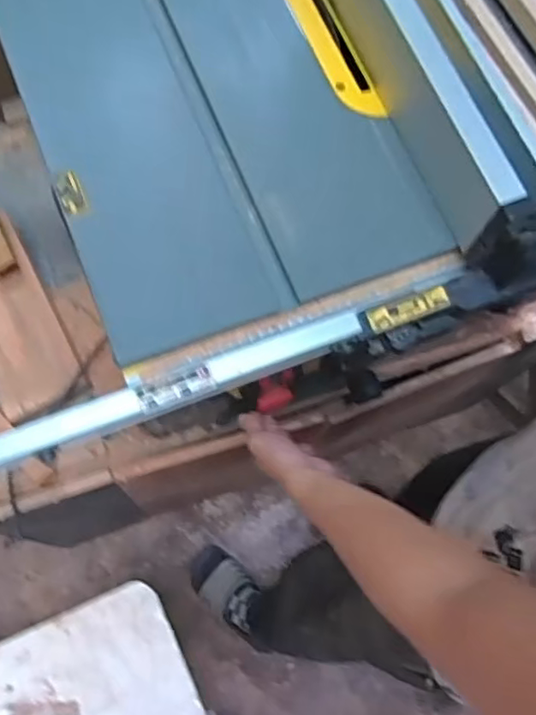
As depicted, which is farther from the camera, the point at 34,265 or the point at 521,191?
the point at 34,265

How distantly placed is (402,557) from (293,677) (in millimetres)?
1011

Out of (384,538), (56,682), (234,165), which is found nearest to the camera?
(384,538)

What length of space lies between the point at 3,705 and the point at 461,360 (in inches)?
34.16

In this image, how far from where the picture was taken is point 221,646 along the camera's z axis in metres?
1.271

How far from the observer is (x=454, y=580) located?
0.389 metres

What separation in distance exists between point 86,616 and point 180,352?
0.560m

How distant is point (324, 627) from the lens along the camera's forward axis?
0.752m

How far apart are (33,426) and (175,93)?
0.371 meters

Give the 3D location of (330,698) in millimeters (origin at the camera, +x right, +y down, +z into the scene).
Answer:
(135, 764, 1265)

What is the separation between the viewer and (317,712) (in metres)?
1.255

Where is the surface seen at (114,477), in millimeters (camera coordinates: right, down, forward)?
(-219, 174, 816)

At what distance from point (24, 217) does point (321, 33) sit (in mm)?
520

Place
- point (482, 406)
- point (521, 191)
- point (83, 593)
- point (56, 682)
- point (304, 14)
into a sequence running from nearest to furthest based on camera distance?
point (521, 191)
point (304, 14)
point (56, 682)
point (83, 593)
point (482, 406)

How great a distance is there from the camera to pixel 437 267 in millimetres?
599

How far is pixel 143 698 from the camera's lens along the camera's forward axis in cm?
83.9

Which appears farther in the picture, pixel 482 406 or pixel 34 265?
pixel 482 406

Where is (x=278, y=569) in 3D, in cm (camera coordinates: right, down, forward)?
(2.0, 49.4, 132.8)

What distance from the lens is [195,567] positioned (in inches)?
51.26

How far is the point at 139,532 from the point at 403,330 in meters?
0.969

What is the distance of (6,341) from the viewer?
32.86 inches

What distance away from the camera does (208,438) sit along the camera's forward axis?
85.2cm

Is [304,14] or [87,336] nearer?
[304,14]
